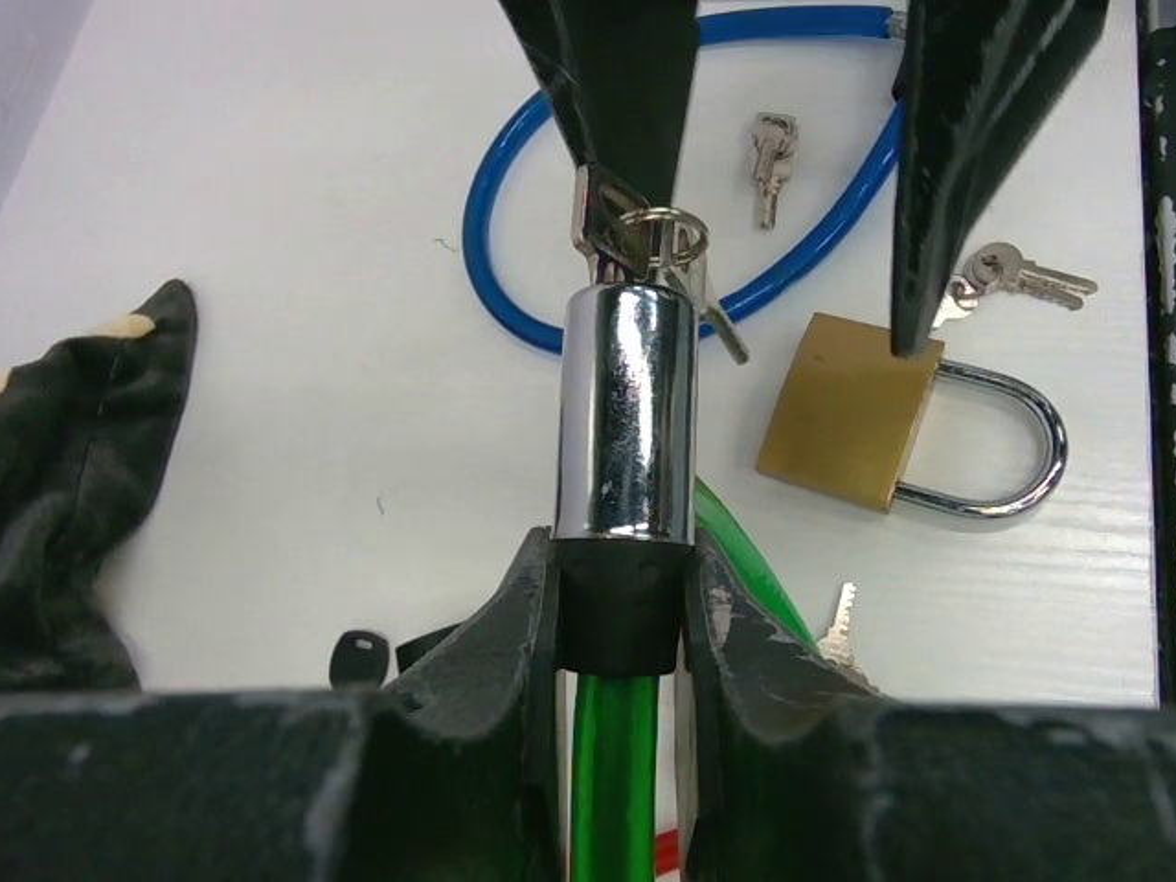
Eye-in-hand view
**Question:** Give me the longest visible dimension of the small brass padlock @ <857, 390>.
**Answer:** The longest side of the small brass padlock @ <857, 390> is approximately 3.9 in.

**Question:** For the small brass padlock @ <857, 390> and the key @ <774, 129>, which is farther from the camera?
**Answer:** Of the two, the small brass padlock @ <857, 390> and the key @ <774, 129>, the farther is the key.

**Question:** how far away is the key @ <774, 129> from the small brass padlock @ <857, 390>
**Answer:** The actual distance between the small brass padlock @ <857, 390> and the key @ <774, 129> is close to 5.4 in.

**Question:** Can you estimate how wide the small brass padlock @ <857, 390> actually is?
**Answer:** From the image, the width of the small brass padlock @ <857, 390> is estimated at 2.1 in.

